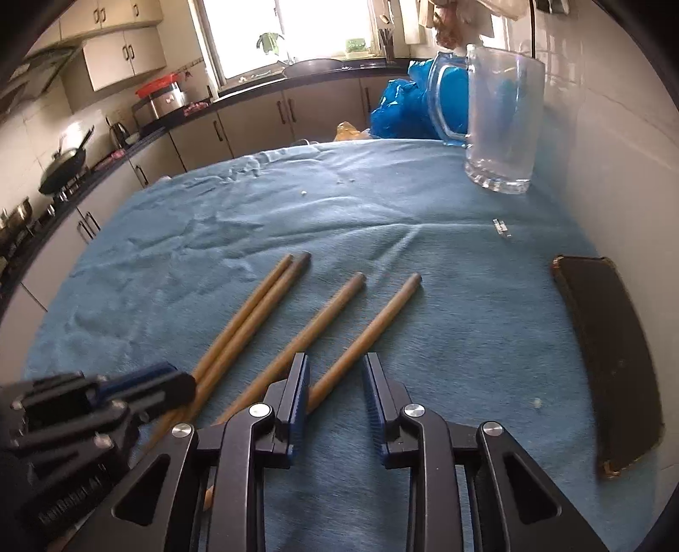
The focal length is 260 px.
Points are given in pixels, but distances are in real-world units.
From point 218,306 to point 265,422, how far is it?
0.114 meters

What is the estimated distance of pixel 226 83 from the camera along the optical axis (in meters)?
1.312

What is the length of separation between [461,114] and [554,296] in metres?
0.399

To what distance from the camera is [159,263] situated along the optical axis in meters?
0.218

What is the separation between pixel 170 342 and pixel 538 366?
0.770 feet

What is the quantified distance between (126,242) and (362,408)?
1.175ft

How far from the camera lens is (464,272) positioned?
0.514 ft

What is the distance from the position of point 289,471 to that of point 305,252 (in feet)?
0.451

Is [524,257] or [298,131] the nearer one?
[524,257]

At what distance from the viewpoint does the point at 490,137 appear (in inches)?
7.41

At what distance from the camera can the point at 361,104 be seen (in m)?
0.981

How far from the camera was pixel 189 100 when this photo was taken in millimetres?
1276

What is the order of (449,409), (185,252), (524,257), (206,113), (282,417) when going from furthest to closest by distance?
(206,113) > (185,252) > (524,257) > (449,409) > (282,417)

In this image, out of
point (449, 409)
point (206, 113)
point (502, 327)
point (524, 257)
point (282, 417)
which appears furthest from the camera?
point (206, 113)

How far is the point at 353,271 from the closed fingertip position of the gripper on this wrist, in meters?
0.066

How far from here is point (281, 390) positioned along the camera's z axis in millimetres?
98

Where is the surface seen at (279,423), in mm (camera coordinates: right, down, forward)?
(-18, 43, 77)

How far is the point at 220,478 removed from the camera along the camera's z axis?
0.050 metres

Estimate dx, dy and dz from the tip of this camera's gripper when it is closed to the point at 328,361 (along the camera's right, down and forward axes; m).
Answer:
(-0.004, -0.001, 0.005)

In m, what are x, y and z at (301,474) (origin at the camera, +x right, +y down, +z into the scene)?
(-0.015, 0.084, 0.098)

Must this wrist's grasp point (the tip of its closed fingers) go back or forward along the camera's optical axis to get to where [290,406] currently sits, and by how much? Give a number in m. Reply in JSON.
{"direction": "back", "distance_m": 0.044}

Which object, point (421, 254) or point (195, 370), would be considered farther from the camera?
point (421, 254)

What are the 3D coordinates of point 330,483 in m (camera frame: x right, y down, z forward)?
(-0.002, 0.086, 0.094)

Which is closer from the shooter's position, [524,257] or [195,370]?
[195,370]

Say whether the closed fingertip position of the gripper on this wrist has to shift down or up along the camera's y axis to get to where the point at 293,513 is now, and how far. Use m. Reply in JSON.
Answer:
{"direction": "down", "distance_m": 0.064}

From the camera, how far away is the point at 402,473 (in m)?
0.093

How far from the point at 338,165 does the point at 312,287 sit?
0.183 m
